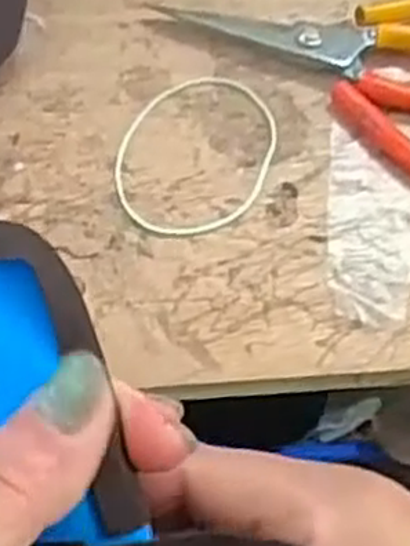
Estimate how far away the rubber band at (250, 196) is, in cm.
39.7
